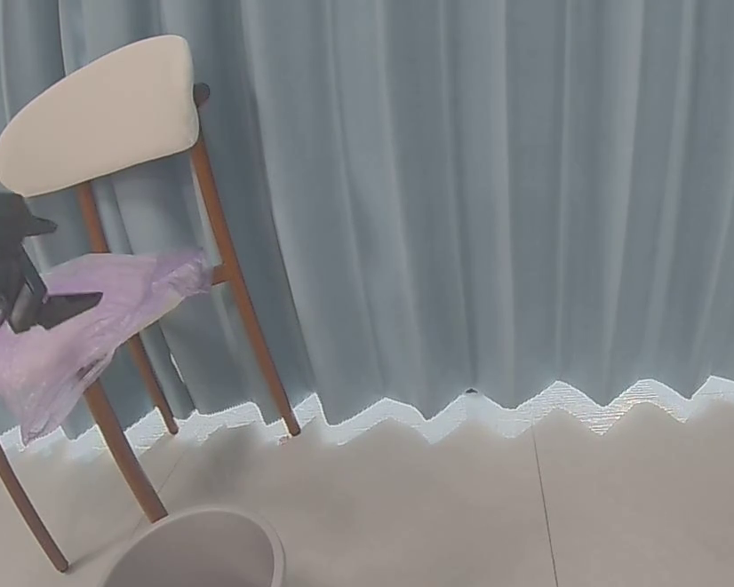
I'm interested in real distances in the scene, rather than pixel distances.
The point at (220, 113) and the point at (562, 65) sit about 590 millimetres from each other.
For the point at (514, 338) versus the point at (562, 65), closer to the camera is the point at (562, 65).
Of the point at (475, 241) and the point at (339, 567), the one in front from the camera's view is the point at (339, 567).
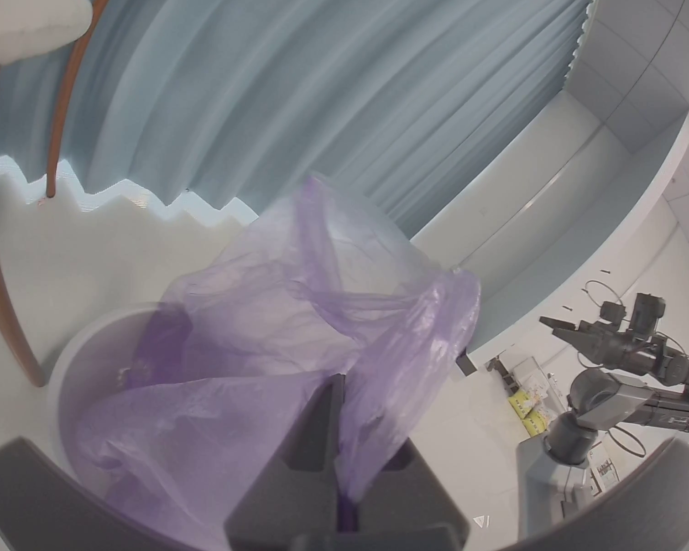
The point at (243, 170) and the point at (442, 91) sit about 958 millimetres from each other.
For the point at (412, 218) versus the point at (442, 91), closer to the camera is the point at (442, 91).
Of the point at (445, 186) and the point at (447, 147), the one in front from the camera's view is the point at (447, 147).
